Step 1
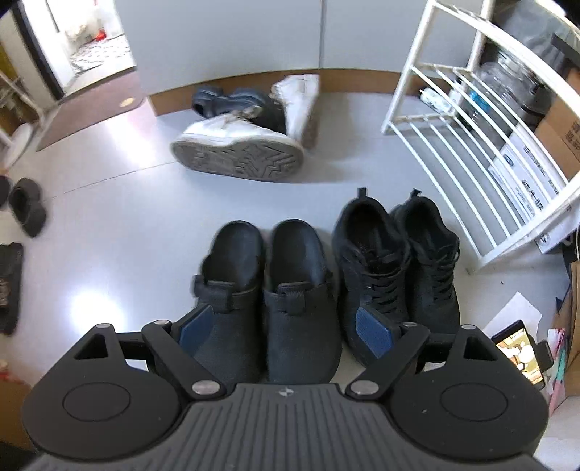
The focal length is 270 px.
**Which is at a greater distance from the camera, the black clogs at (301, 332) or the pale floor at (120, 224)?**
The pale floor.

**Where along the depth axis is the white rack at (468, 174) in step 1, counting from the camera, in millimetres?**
About 526 mm.

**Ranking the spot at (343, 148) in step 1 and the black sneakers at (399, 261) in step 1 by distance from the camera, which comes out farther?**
The spot at (343, 148) in step 1.

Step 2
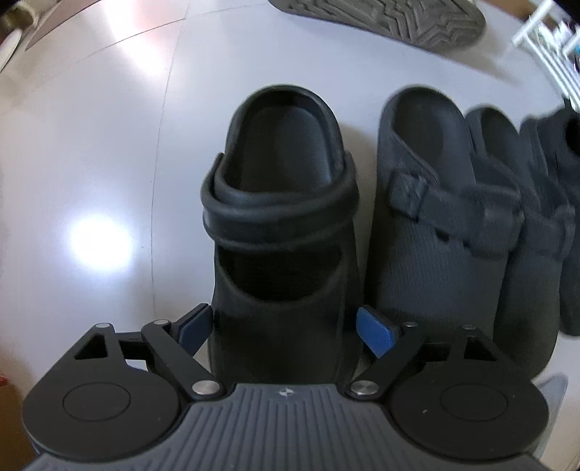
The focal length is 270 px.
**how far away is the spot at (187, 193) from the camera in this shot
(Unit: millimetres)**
About 224 mm.

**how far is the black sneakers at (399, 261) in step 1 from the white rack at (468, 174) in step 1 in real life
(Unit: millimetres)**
About 380 mm.

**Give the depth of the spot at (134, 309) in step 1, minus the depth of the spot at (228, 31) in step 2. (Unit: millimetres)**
191 mm.

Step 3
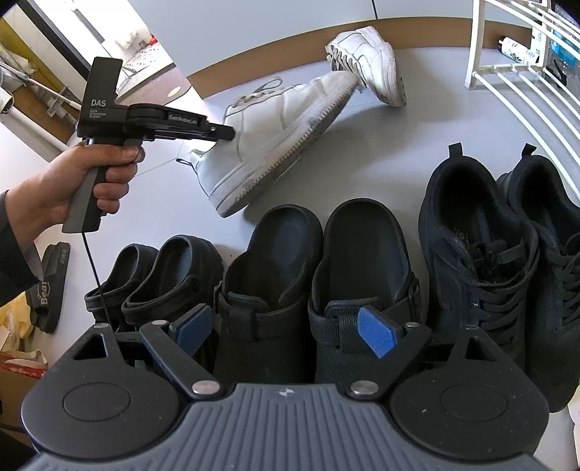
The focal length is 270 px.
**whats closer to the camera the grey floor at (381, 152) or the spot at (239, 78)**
The grey floor at (381, 152).

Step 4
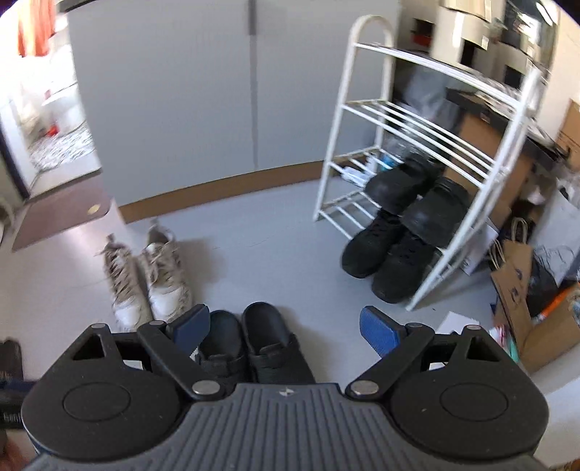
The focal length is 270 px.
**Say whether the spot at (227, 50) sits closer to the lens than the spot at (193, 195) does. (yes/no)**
Yes.

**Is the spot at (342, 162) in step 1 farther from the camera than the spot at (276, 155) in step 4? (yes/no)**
No.

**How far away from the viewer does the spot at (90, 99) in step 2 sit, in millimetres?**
About 247 mm.

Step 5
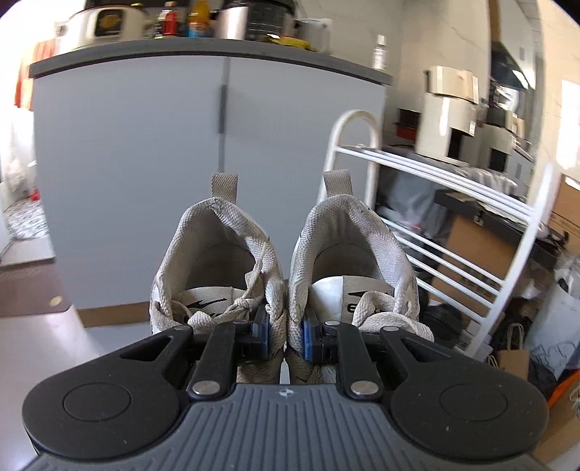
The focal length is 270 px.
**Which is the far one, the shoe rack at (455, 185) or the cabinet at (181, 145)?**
The cabinet.

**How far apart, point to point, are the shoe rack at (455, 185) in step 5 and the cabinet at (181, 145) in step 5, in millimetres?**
About 568 mm.

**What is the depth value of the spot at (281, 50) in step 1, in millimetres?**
About 548 mm.

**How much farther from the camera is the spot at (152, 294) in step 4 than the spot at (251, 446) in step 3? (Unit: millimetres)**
552 mm.

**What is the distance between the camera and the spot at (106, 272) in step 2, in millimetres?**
About 216 mm.

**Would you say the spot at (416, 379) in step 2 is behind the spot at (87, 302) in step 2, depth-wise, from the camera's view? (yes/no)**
No.

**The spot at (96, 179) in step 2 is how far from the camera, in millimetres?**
About 229 mm.

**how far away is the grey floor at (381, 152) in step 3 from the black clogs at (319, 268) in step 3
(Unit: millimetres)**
About 227 mm.

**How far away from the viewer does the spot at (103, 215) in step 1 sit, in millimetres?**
About 540 mm.

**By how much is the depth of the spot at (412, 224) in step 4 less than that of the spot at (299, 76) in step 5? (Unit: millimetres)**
87 mm.

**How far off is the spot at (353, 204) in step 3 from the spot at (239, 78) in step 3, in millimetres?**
About 506 mm.

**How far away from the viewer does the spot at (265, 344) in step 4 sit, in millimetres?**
About 554 mm.

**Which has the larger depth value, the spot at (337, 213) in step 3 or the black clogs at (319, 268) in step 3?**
The spot at (337, 213) in step 3.

